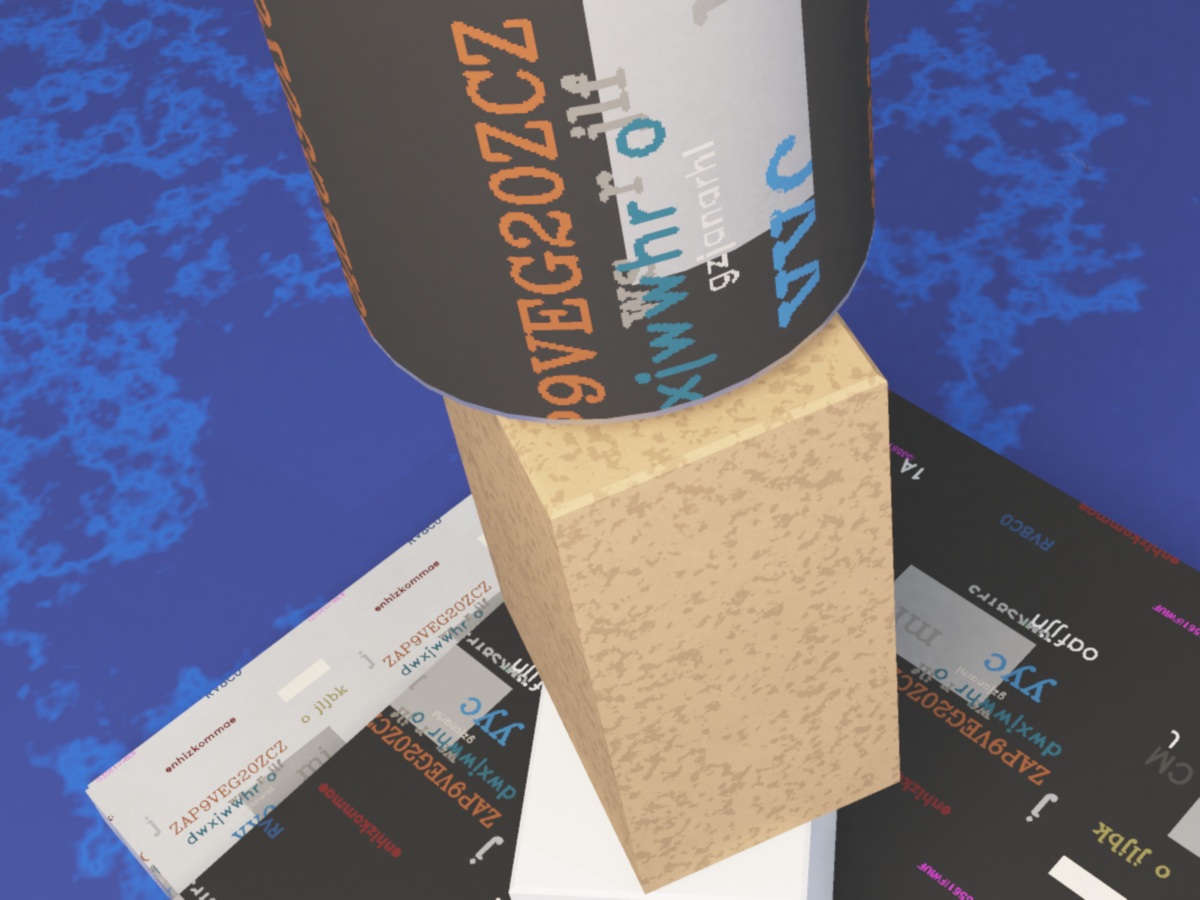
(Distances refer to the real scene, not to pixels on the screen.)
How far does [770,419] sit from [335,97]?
0.06 m

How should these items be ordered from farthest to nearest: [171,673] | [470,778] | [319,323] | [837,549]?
[319,323]
[171,673]
[470,778]
[837,549]

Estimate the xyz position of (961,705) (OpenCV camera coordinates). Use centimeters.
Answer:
(6.9, 4.9, 37.6)

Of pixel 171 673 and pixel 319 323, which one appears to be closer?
pixel 171 673

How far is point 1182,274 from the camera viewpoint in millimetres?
479

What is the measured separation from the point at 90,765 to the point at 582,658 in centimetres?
21.7

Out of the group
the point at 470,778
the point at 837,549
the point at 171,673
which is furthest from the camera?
the point at 171,673

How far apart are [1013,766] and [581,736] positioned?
0.11 m

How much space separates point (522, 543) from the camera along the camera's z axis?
0.26 m

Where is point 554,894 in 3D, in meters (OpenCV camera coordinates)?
(-0.007, 0.067, 0.297)

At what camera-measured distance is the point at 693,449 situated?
225 mm

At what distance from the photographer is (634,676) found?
0.824ft

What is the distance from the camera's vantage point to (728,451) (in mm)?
226

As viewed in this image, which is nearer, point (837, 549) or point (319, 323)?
point (837, 549)

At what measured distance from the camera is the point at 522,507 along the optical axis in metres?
0.25

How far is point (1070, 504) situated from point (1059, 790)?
0.219ft

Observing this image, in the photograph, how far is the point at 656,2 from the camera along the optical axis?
18.1 cm

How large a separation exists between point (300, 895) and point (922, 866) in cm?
11.6

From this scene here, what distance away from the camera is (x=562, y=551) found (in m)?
0.23

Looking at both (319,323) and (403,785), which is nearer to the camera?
(403,785)

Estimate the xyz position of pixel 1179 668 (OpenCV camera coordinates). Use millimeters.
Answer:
(111, 42, 375)

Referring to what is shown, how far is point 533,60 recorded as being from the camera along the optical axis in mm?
183

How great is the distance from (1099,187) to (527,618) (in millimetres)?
261
